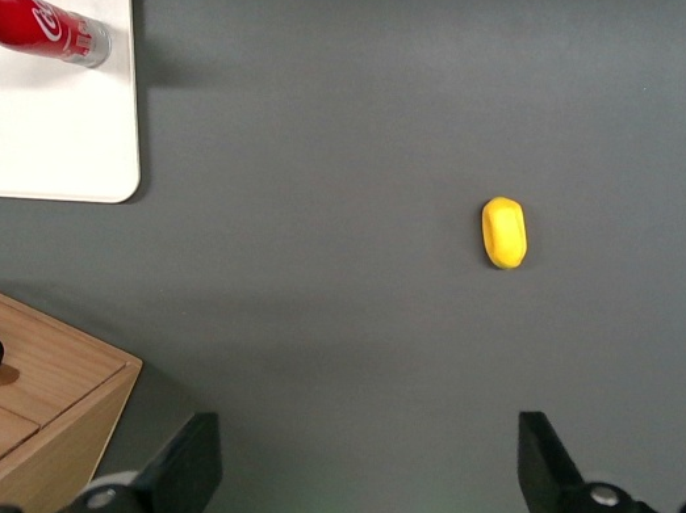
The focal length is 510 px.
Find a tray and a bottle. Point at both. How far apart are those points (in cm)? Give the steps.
Tray: pixel (47, 131), depth ≈ 57.5 cm
Bottle: pixel (34, 26), depth ≈ 45.0 cm
Difference across the image ≈ 9.9 cm
Depth difference = 57.5 − 45.0 = 12.5 cm
Straight-line distance = √(difference across the image² + depth difference²) = √(9.9² + 12.5²) = 15.9 cm
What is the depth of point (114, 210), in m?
0.594
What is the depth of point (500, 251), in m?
0.560
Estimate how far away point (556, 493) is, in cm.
10.4
